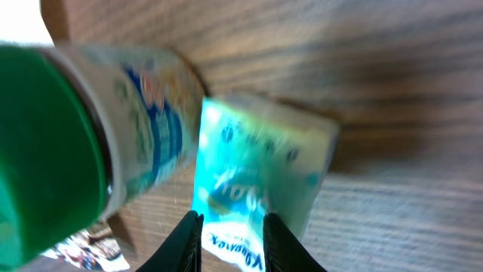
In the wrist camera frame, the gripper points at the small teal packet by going up.
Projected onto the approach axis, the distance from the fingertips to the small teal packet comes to 0.8 centimeters.
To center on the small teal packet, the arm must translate right.
